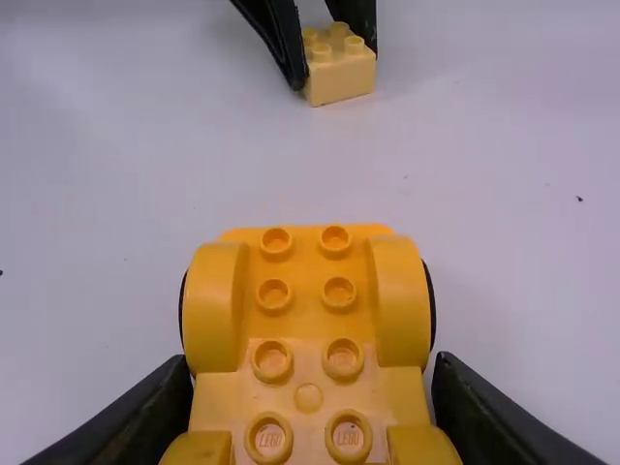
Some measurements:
Seen from the camera, the spot at pixel x=36, y=35 lies at a depth of 9.3 in.
The distance between the lens and the spot at pixel x=159, y=52 is 8.6 in.
The real-world distance between the spot at pixel x=509, y=76 and the spot at pixel x=36, y=35 is approximately 11.1 in.
The offset in depth of the spot at pixel x=509, y=76 relative to the spot at pixel x=387, y=296 is 4.3 in.
Looking through the camera, the spot at pixel x=469, y=125 is about 6.7 in away.
Given the spot at pixel x=383, y=27 and the spot at pixel x=473, y=127, the farther one from the lens is the spot at pixel x=383, y=27.
Between the spot at pixel x=473, y=127 and the spot at pixel x=383, y=27, the distance is 4.1 in.
